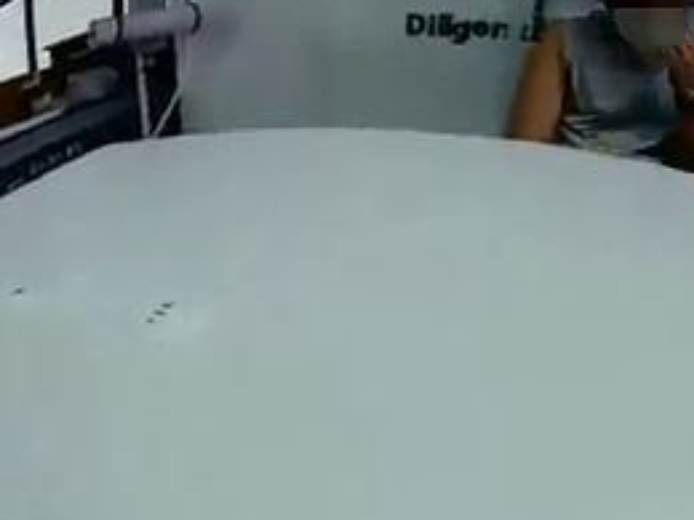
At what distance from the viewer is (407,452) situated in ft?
0.782

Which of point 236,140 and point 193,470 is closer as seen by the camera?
point 193,470

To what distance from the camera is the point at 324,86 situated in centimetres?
296.8

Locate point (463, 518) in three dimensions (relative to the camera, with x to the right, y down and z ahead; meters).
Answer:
(0.044, 0.101, 0.200)

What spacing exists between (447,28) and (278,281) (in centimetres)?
269.4

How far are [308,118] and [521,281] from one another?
9.177ft

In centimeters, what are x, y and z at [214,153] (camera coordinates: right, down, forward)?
(-20.5, -17.2, 84.9)

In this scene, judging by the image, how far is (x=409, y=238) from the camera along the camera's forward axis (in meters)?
0.461

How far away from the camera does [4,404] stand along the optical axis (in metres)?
0.315

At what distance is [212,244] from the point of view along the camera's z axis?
1.622 feet

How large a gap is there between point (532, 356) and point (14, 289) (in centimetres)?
47.6

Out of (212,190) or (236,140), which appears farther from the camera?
(236,140)

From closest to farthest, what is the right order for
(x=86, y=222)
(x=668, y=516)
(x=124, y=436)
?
(x=668, y=516) < (x=124, y=436) < (x=86, y=222)

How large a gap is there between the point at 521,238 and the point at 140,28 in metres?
2.522

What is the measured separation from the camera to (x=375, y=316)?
13.81 inches

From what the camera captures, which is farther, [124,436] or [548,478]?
[124,436]

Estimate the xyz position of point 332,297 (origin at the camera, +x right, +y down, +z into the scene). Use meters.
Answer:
(-0.010, 0.025, 0.378)

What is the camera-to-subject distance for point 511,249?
1.421 ft

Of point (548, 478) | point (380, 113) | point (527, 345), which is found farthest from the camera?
point (380, 113)

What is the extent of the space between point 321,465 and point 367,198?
365 millimetres

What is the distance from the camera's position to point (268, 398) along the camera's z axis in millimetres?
285

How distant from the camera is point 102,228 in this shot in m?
0.599

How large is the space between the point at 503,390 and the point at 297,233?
0.268 metres
